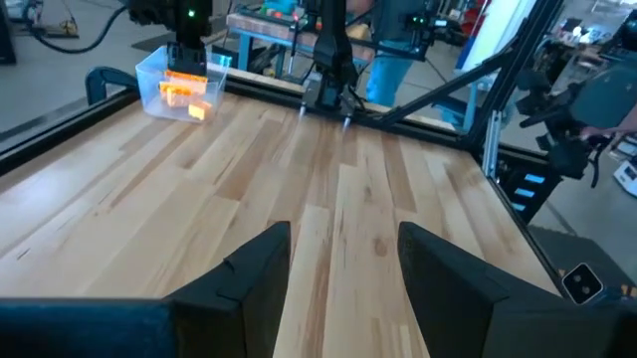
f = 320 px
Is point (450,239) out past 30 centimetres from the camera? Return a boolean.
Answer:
True
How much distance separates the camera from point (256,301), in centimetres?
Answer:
6.4 centimetres
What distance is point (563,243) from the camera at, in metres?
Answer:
2.175 metres
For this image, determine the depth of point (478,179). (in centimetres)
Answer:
67.1 centimetres
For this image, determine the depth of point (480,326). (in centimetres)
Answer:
6.4 centimetres
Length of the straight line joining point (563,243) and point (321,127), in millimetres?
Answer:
2275 millimetres
